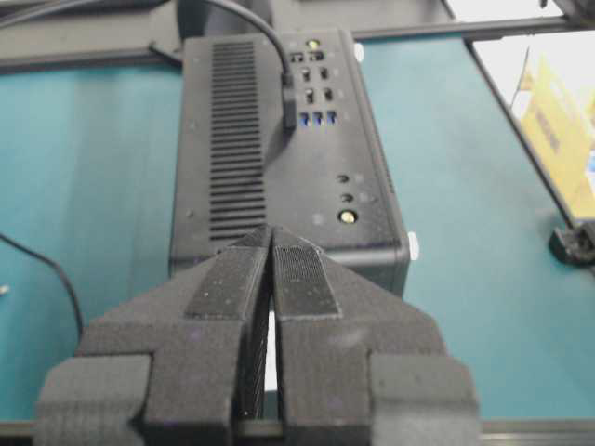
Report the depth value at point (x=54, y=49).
Approximately 82.8cm.
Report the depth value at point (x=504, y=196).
Approximately 60.2cm.
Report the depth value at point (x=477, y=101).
Approximately 71.7cm.
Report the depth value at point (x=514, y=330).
Approximately 48.9cm.
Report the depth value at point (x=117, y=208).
Approximately 59.9cm.
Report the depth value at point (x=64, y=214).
Approximately 59.5cm.
